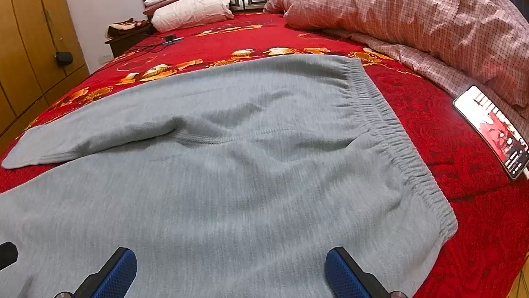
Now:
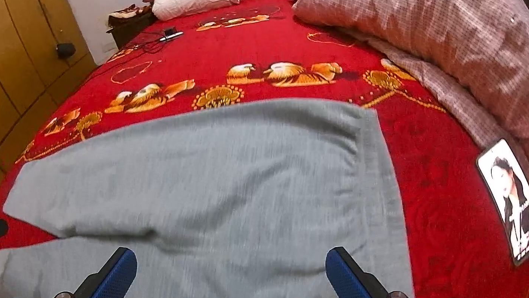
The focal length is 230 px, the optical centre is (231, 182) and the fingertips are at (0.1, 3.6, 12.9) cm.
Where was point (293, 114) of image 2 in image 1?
[292, 65]
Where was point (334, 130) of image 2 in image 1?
[327, 74]
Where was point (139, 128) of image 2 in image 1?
[154, 83]
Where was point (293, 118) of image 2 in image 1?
[293, 69]
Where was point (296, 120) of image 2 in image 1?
[295, 70]
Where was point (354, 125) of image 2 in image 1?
[343, 67]
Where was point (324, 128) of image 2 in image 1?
[319, 73]
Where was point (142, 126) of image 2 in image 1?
[158, 81]
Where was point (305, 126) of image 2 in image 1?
[303, 74]
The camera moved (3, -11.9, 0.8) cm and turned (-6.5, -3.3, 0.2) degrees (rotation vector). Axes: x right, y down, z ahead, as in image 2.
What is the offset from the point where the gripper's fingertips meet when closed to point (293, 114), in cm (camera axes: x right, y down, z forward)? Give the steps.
Match in image 1: (292, 65)
Lens distortion: too large to triangulate
Estimated depth ≈ 25.7 cm
Right of the camera ≈ 7.3 cm
Down from the camera ≈ -8.0 cm
Offset = (right, down, depth) - fingertips = (7.3, -8.0, 25.7) - (0.1, 3.6, 12.9) = (7.2, -11.6, 12.8) cm
Between the fingers? no
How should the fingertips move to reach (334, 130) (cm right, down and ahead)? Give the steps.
Match in image 1: (327, 74)
Lens distortion: too large to triangulate
Estimated depth ≈ 23.5 cm
Right of the camera ≈ 11.5 cm
Down from the camera ≈ -5.8 cm
Offset = (right, down, depth) - fingertips = (11.5, -5.8, 23.5) - (0.1, 3.6, 12.9) = (11.4, -9.4, 10.6) cm
Between the fingers? no
